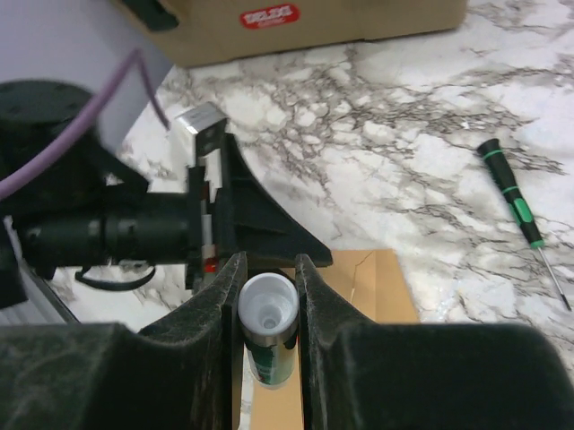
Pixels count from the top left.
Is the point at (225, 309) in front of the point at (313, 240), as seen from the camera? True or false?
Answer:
True
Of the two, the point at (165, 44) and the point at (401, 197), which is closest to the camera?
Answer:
The point at (401, 197) is closer to the camera.
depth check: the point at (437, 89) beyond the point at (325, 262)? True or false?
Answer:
True
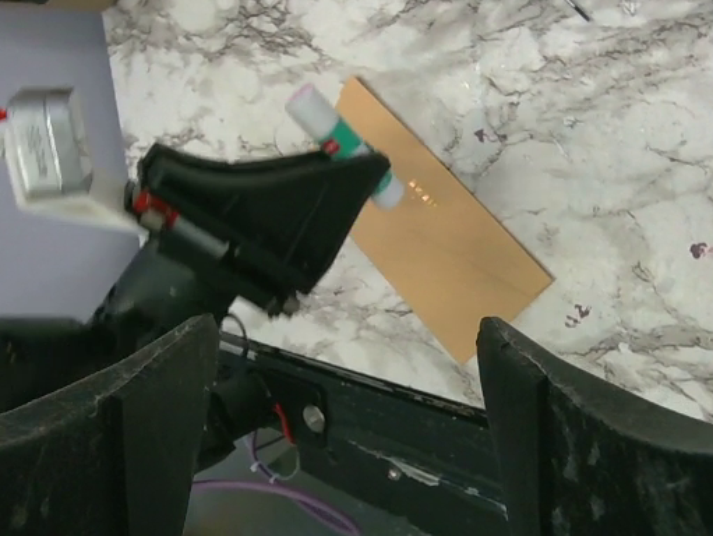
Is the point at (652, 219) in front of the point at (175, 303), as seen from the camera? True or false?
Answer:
False
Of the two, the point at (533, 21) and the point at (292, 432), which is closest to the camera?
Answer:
The point at (533, 21) is closer to the camera.
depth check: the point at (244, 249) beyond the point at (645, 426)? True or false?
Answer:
True
